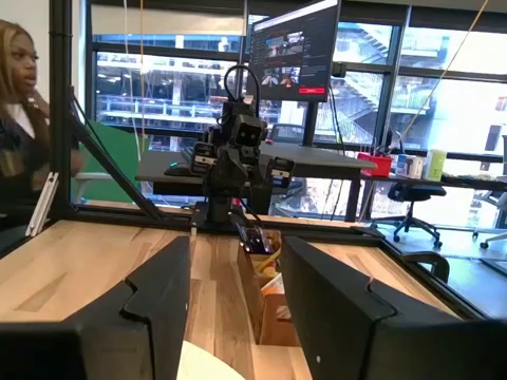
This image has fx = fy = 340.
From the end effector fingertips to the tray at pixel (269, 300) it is 33.0 centimeters.
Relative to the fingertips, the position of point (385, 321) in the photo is lower.
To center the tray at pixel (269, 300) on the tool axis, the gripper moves 6.2 centimeters right and 21.3 centimeters down.
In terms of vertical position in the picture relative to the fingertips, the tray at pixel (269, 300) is further down.
